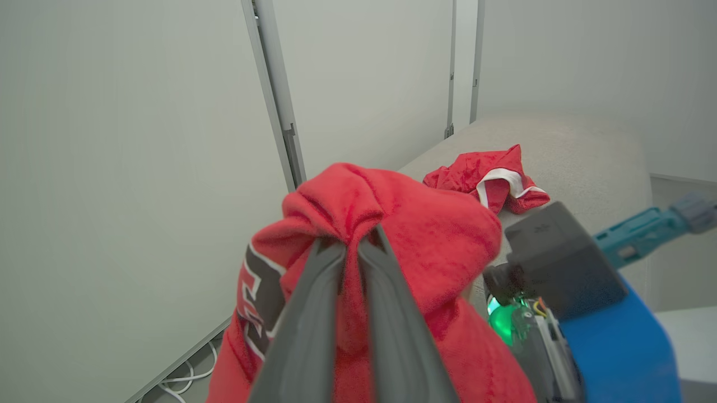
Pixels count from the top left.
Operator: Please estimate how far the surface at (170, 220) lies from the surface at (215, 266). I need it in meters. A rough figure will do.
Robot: 0.16
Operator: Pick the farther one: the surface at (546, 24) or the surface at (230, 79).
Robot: surface at (546, 24)
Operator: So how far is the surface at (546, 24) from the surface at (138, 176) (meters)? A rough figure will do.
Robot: 1.41
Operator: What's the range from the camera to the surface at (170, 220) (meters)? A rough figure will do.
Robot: 0.55
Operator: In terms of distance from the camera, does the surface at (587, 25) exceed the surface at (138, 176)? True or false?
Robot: true
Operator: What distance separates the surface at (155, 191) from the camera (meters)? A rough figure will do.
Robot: 0.52
